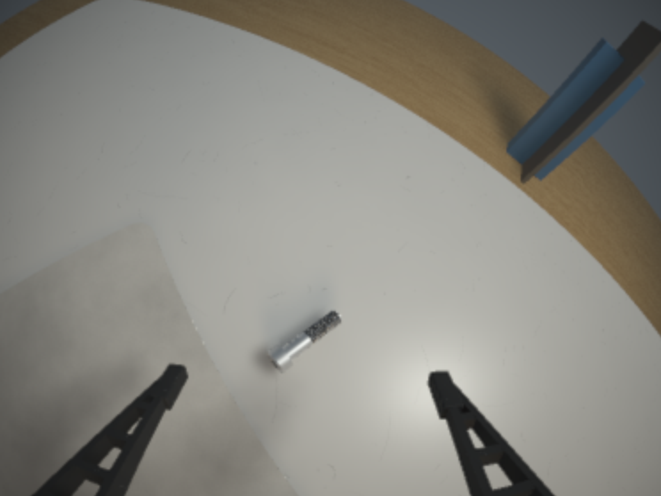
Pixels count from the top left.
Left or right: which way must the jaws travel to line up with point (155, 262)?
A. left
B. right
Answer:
A. left
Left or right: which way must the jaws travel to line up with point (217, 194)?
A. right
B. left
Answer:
B. left
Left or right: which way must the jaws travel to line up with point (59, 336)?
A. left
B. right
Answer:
A. left
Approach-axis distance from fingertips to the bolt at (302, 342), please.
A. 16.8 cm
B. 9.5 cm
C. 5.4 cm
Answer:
C. 5.4 cm
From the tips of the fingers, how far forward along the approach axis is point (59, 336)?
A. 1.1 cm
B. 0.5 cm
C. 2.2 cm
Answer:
C. 2.2 cm
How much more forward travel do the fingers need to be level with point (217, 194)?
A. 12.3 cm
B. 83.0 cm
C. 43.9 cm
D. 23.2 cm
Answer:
A. 12.3 cm
